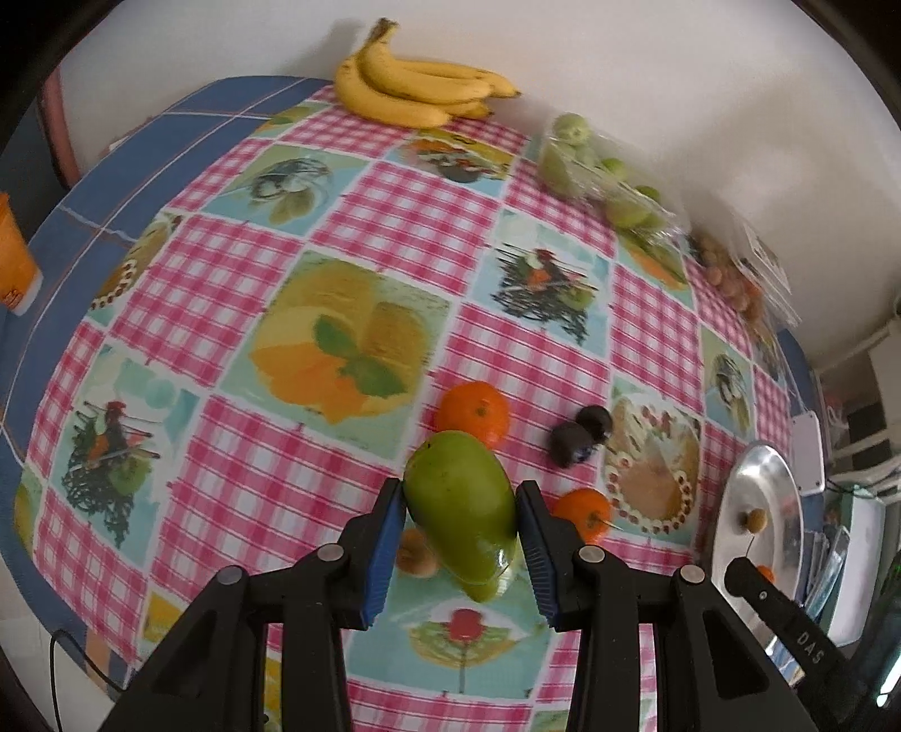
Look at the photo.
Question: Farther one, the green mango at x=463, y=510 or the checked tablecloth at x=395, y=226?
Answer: the checked tablecloth

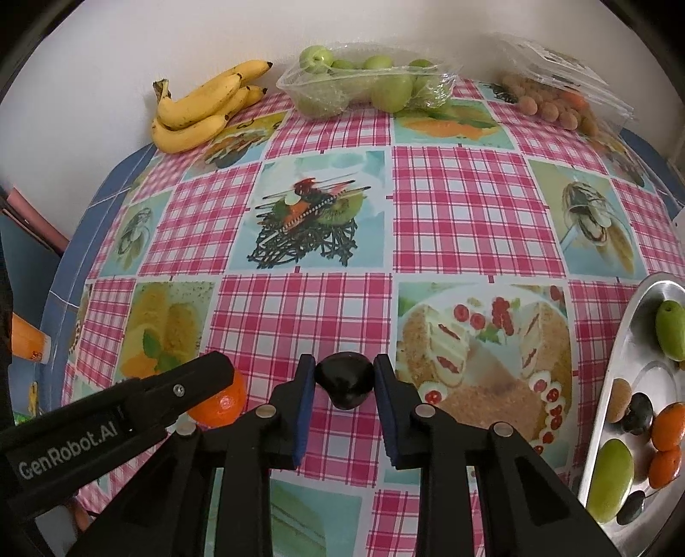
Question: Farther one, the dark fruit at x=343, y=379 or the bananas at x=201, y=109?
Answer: the bananas

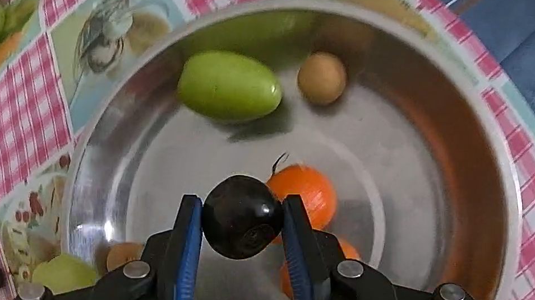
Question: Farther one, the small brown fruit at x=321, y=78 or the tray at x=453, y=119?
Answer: the small brown fruit

